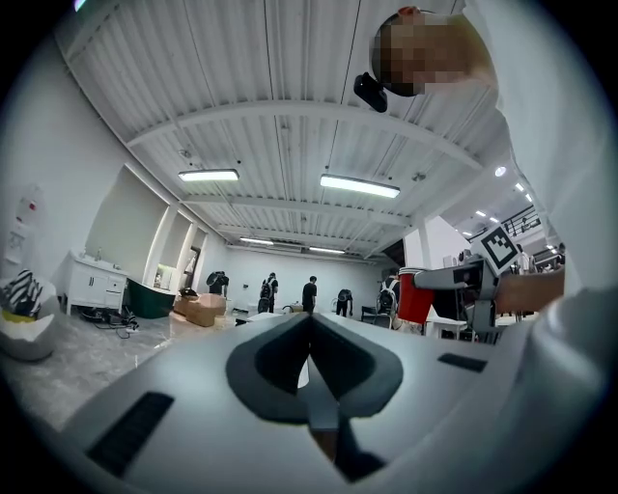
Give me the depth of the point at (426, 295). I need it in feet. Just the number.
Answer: 0.6
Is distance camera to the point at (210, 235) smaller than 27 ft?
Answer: yep
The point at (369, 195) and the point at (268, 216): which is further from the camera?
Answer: point at (268, 216)
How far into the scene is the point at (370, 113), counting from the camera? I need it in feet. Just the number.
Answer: 3.7
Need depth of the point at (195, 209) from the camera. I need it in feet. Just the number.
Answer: 10.8
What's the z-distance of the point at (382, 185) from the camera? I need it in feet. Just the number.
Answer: 6.0
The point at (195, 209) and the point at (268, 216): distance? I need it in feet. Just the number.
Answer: 6.7
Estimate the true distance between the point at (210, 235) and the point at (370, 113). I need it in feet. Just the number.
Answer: 17.0
